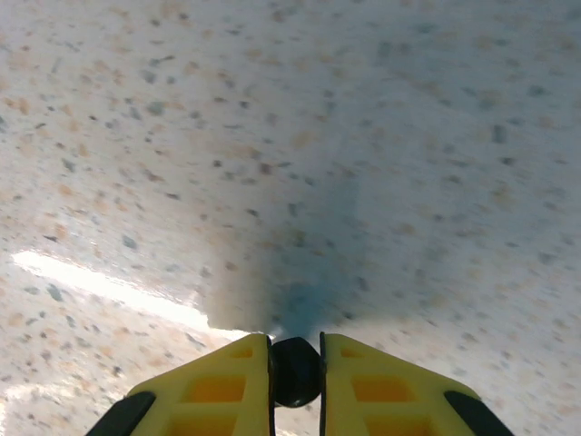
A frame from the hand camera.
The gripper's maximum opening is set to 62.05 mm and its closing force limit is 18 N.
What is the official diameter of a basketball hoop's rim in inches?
An official basketball hoop's rim is 18 inches in diameter.

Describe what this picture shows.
A yellow and orange gripper holds a small, dark, shiny object between its fingers above a pale speckled surface with a bright streak of reflected light.

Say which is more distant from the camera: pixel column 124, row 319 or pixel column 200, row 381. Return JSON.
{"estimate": "pixel column 124, row 319"}

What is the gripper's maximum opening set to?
The gripper's maximum opening is set to 62.05 mm.

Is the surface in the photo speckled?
Yes, it is.

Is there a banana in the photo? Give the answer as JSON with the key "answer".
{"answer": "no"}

